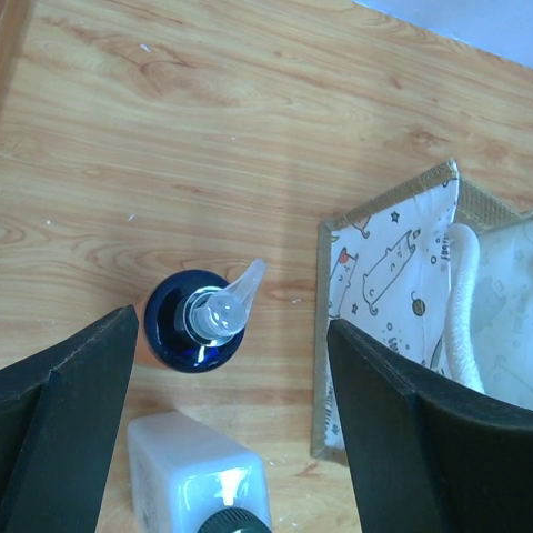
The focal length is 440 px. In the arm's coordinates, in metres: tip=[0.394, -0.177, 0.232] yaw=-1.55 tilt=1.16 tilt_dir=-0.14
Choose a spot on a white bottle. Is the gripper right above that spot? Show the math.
White bottle: at (193, 476)
Where the gripper would land: (189, 338)
Offset right in the picture ≈ 0.005 m
Offset up in the picture ≈ -0.059 m
Picture right, in the arm's axes = (cos(yaw), sin(yaw)) = (cos(-1.55), sin(-1.55)) = (0.021, -1.000)
Picture up, in the arm's axes = (-sin(yaw), cos(yaw)) = (1.000, 0.021)
Move = offset right × picture right + offset up × picture up = 0.005 × (0.021, -1.000) + (-0.059) × (1.000, 0.021) = (-0.059, -0.006) m
Target = tip + move = (0.394, -0.177) + (-0.059, -0.006) = (0.335, -0.183) m
Distance to move = √((-0.059)² + (-0.006)²) = 0.059 m
Lined up (within 0.02 m)? 0.059 ≥ 0.02, so no
